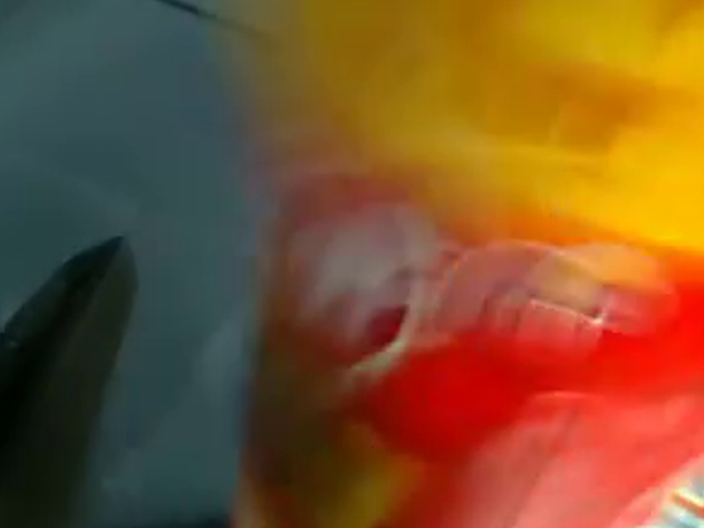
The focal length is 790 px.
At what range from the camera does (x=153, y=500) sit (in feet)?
0.689

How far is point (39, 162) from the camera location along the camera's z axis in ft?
0.960

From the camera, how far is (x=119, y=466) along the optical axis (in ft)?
0.708

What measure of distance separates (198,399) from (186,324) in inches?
1.12

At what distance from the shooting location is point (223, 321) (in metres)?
0.253

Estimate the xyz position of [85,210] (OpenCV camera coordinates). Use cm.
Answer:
(-9.3, -1.8, 28.0)

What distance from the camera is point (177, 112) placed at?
32.0 centimetres

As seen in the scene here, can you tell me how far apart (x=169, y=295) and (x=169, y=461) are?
6.0 centimetres

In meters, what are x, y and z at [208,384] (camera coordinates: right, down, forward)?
(-0.043, 0.036, 0.236)

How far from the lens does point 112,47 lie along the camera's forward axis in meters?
0.344

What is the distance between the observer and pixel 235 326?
0.252 meters

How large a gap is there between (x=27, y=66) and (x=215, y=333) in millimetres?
157

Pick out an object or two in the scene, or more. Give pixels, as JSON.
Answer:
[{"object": "can", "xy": [538, 353]}]

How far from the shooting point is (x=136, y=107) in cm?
32.0
